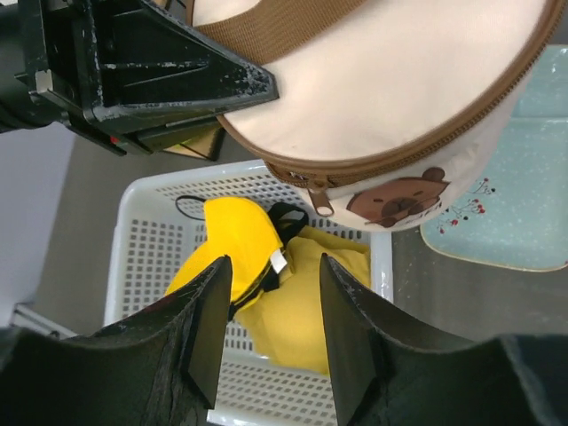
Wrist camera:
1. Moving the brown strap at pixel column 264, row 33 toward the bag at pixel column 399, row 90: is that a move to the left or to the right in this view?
right
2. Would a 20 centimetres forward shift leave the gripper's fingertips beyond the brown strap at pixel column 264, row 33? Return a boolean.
true
